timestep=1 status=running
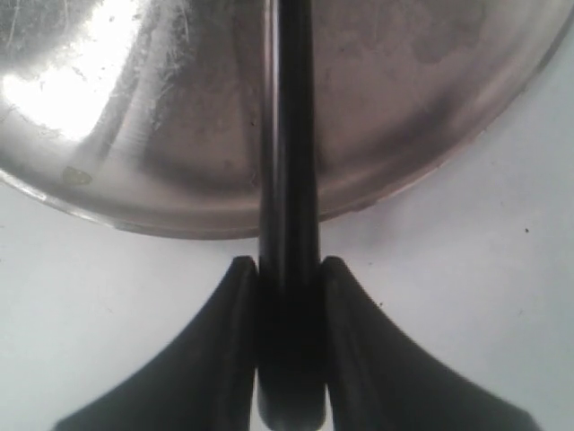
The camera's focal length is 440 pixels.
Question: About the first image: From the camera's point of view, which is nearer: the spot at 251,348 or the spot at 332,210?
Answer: The spot at 251,348

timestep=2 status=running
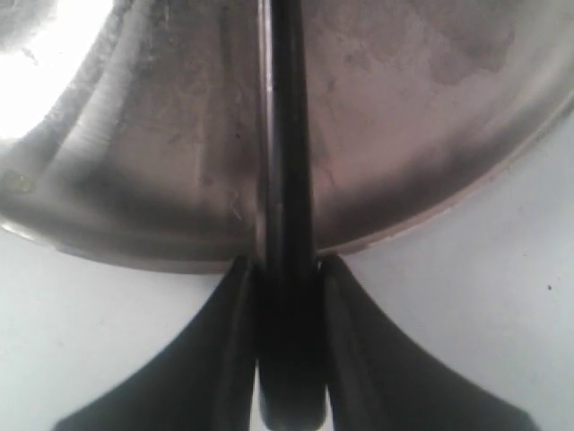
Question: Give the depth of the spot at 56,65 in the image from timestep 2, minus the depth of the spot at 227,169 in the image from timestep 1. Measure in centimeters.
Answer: -2.9 centimetres

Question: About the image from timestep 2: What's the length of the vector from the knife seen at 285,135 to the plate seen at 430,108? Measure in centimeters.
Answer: Approx. 5.8 centimetres

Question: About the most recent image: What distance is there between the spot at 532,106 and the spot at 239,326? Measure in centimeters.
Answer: Approx. 12.1 centimetres

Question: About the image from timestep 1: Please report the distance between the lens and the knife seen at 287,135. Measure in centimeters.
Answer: Approx. 11.3 centimetres

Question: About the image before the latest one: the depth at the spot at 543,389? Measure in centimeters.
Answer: Approx. 17.3 centimetres

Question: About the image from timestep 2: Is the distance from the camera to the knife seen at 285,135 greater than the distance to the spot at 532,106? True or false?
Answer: False

